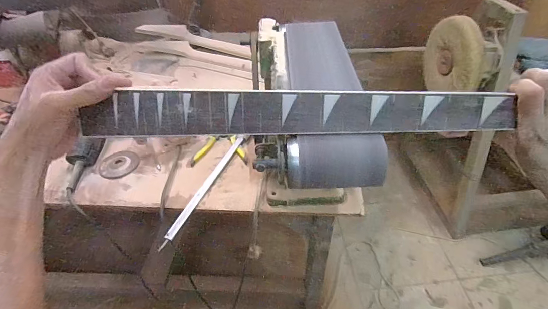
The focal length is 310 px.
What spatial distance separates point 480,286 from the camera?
3.813 ft

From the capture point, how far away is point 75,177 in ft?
2.238

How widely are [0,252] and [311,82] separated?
0.403m

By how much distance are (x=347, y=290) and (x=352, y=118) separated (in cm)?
102.2

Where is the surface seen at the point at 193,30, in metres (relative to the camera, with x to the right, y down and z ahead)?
(-0.308, -0.473, 1.184)

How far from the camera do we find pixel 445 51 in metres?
0.979

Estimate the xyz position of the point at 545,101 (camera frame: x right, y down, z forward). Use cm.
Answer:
(29.4, -5.8, 33.6)

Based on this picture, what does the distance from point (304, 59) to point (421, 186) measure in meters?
1.221

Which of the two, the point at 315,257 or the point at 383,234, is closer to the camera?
the point at 315,257

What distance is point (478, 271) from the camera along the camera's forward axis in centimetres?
120.8

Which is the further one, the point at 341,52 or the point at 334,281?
the point at 334,281

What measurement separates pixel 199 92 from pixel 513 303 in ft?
4.441

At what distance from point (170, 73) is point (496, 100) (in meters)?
0.923

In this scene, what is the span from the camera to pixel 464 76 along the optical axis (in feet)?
3.049

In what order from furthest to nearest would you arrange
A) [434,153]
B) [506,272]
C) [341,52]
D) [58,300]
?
[434,153]
[506,272]
[58,300]
[341,52]

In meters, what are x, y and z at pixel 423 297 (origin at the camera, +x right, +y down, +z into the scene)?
(0.559, 0.533, 1.161)

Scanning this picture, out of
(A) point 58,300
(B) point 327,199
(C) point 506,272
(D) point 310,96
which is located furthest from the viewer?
(C) point 506,272

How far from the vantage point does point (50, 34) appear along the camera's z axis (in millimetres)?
799

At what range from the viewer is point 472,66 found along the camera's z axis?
898 millimetres

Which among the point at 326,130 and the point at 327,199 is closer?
the point at 326,130

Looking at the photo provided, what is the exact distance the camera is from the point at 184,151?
0.763 metres

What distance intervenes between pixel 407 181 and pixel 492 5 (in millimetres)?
818

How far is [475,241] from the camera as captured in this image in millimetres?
1287
